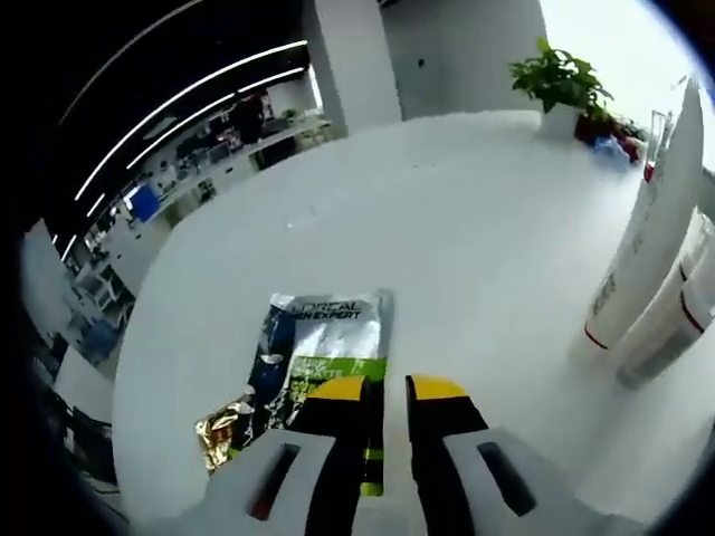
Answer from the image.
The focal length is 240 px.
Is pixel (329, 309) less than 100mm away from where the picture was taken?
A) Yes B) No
B)
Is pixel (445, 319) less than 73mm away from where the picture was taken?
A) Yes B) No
B)
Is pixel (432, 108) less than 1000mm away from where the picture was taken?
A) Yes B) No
B)
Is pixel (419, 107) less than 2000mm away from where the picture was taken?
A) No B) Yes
A)
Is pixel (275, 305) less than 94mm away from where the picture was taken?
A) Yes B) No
B)
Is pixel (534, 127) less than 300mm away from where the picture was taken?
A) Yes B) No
B)
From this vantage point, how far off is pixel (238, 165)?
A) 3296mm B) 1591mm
B)
